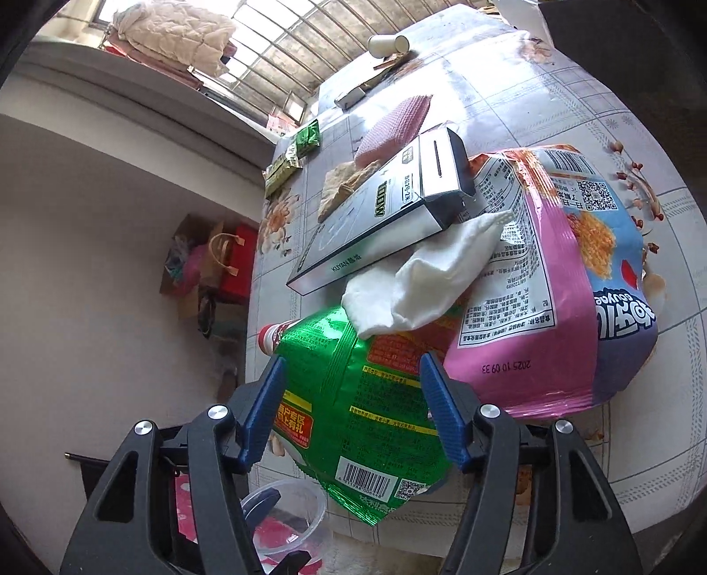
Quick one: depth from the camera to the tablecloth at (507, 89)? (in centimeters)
21.0
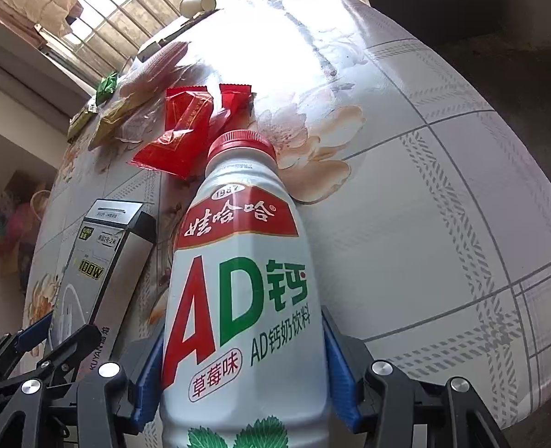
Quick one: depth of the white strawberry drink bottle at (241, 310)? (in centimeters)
8.4
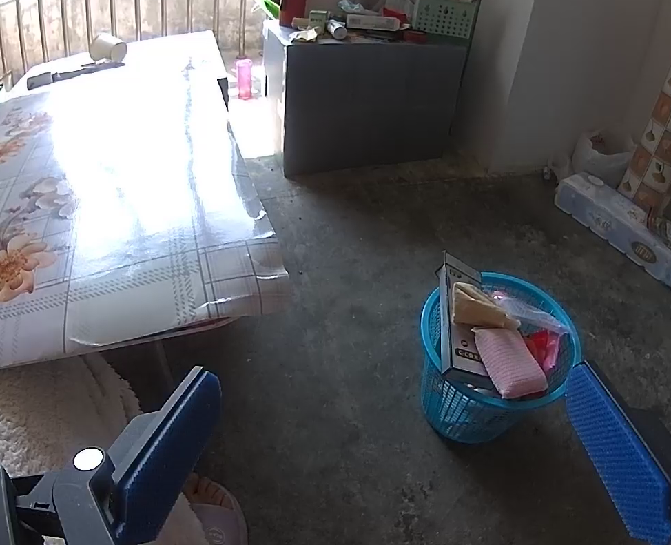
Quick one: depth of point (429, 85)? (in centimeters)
115.5
